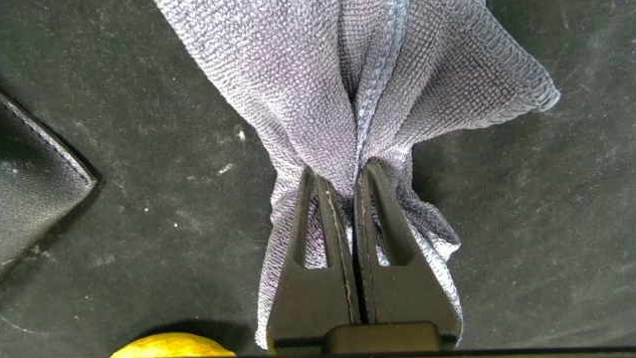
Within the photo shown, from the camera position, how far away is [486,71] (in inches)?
3.85

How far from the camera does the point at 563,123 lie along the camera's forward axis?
13.3 centimetres

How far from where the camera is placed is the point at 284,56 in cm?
9.2

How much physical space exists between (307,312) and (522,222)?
130mm

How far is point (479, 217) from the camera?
151 mm

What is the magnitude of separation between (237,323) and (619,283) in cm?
21.2

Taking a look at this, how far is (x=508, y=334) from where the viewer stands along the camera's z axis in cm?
19.7

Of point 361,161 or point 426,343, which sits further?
point 361,161

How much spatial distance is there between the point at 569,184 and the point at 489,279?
0.197 ft

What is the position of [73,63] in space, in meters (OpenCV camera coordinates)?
(-0.079, -0.037, 0.102)

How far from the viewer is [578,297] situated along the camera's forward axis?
0.614 feet

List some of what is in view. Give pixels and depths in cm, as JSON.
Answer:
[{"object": "grey cloth", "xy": [378, 88], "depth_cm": 10.1}]

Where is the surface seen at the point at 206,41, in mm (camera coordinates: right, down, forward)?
(-32, -40, 93)

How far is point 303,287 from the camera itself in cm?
7.7

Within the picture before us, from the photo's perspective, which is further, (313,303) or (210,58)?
(210,58)

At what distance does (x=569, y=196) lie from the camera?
0.495ft

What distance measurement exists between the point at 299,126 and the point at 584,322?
22.1 centimetres

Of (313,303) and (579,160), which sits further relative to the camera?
(579,160)
